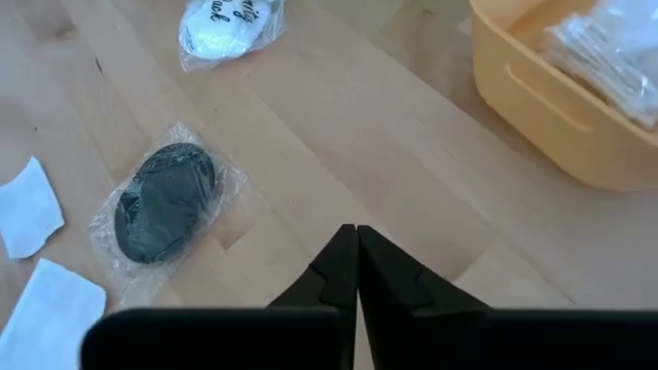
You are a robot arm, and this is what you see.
The orange tray located at (556, 113) is at a depth of 155 millimetres.
Along the camera's viewing axis, the spot at (311, 31) is 281 millimetres out.
The image puts the spot at (69, 177) at a depth of 302 millimetres.
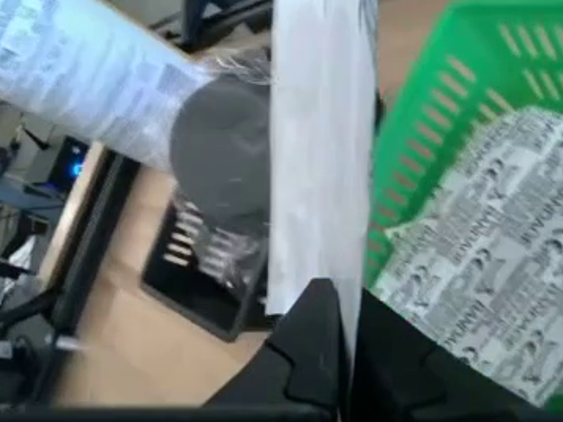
The flat white sachet located at (322, 142) is at a depth of 109 millimetres.
Along the camera's viewing axis, the spot at (328, 318) is 84 millimetres out.
The image puts the spot at (406, 158) at a depth of 202 millimetres.
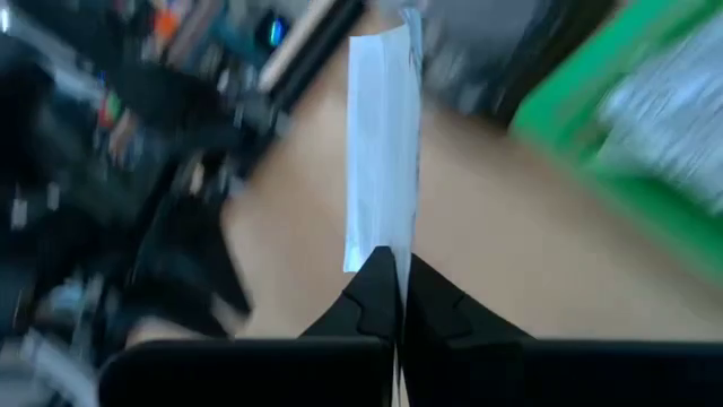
The flat white sachet located at (382, 147) is at a depth of 109 millimetres.
Along the camera's viewing axis, the spot at (494, 251) is 223 millimetres out.
The image puts the spot at (275, 295) at a depth of 348 millimetres.
